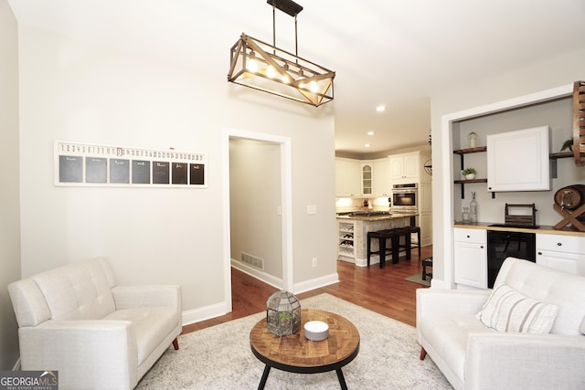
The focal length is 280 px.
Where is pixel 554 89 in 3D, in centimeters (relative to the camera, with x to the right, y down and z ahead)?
(271, -109, 289)

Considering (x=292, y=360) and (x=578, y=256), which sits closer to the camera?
(x=292, y=360)

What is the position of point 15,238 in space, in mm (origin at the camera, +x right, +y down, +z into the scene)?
(-2006, 317, 2023)

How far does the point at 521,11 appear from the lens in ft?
7.06

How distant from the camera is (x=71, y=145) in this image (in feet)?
7.66

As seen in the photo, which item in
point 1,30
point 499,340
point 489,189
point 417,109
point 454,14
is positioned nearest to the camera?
point 499,340

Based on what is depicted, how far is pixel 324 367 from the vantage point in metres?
1.48

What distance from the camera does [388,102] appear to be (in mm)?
4113

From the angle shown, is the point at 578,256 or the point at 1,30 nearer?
the point at 1,30

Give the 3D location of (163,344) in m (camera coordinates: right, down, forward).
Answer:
(-0.95, 1.10, 2.06)

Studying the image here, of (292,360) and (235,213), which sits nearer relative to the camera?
(292,360)

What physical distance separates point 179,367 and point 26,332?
3.25 ft

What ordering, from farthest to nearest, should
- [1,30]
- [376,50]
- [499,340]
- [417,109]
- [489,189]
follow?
[417,109]
[489,189]
[376,50]
[1,30]
[499,340]

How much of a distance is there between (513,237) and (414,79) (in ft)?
7.07

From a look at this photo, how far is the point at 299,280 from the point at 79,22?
11.4 feet

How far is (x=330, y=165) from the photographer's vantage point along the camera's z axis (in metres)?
4.15

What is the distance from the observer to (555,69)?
9.53 feet

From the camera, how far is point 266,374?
171 centimetres

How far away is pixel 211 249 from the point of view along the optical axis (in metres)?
3.07

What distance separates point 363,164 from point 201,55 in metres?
6.46

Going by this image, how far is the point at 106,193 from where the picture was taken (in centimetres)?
250

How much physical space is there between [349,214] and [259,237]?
3064mm

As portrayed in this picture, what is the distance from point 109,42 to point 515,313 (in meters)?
3.69
